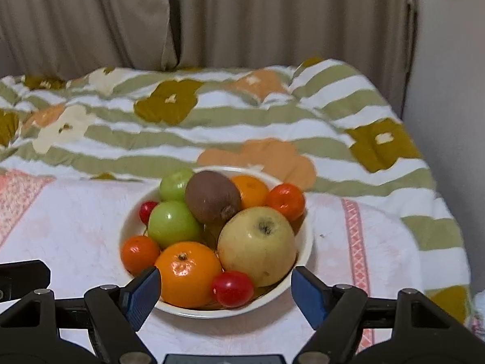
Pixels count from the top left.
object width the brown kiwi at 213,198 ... 48 mm.
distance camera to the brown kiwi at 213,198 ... 275 mm.
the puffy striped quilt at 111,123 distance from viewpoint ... 945 mm.
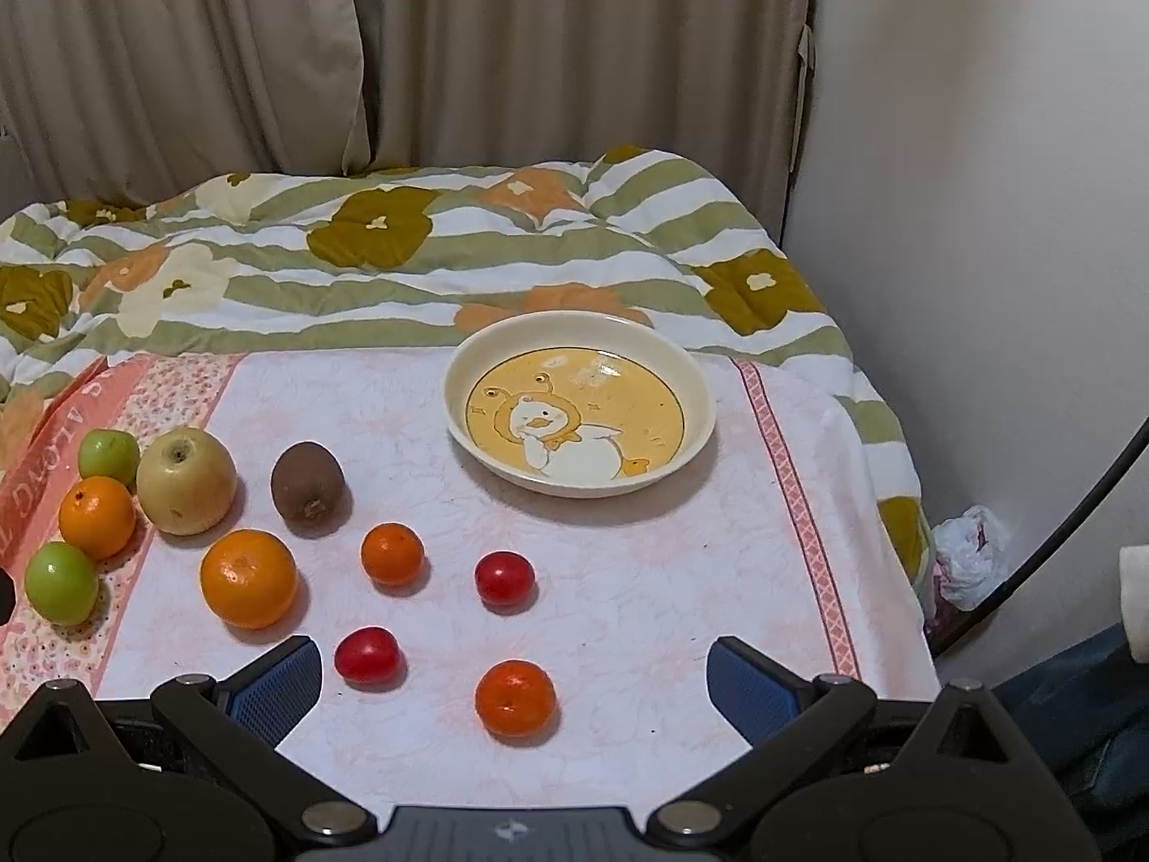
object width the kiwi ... 51 mm.
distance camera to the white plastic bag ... 673 mm.
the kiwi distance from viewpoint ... 365 mm.
